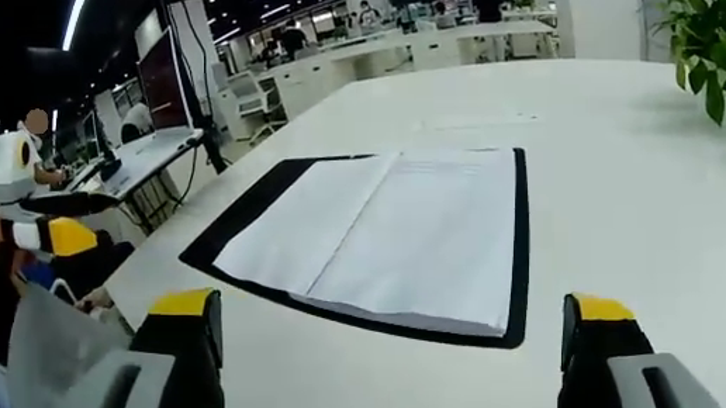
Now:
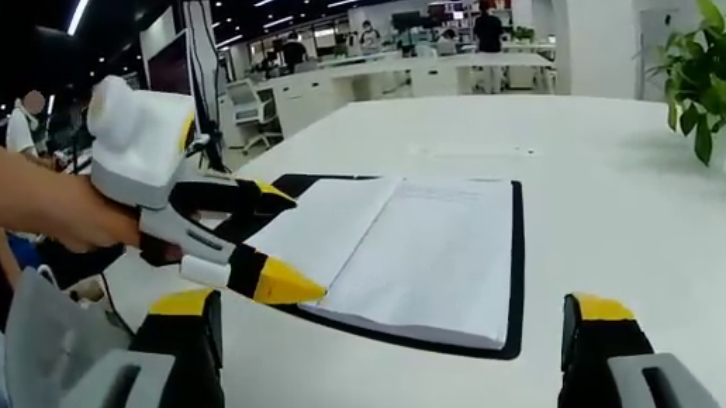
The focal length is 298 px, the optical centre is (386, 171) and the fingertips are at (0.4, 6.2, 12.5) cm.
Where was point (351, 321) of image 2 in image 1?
[344, 311]
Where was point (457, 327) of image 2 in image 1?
[453, 315]
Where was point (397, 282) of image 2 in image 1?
[390, 265]
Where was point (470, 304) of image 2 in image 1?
[468, 287]
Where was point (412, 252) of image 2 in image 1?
[407, 232]
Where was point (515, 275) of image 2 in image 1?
[518, 251]
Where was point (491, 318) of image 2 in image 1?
[490, 303]
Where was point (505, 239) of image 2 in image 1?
[507, 211]
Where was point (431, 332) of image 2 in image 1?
[426, 320]
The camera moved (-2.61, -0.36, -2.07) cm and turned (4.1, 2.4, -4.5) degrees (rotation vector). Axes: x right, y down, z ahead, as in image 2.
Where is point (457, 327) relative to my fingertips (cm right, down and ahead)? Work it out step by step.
In image 1: (453, 315)
Lens distortion: too large to triangulate
Estimated depth ≈ 22.3 cm
Right of the camera ≈ 6.1 cm
Down from the camera ≈ 13.3 cm
From the fingertips = (right, down, depth) - fingertips = (6.1, 13.3, 22.3) - (0.4, 6.2, 12.5) = (5.7, 7.1, 9.8) cm
Between the fingers? no
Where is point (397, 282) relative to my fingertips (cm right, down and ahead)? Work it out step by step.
In image 1: (390, 265)
Lens distortion: small
Corrected for the turn = (390, 265) rotated by (-4.1, -2.4, 4.5) degrees = (369, 289)
Shift in x = 369 - 397 = -28 px
Pixels from centre = 369 - 386 = -17 px
Depth = (focal length * move right - pixels from centre * move ahead) / shift = (298 * (-2.61) - (-17) * (-2.07)) / (-28) = (-777.78 - 35.19) / (-28) = -812.97 / (-28) = 29.0 cm
Right of the camera ≈ 1.1 cm
Down from the camera ≈ 11.3 cm
From the fingertips = (right, down, depth) - fingertips = (1.1, 11.3, 29.0) - (0.4, 6.2, 12.5) = (0.7, 5.1, 16.5) cm
Between the fingers? no
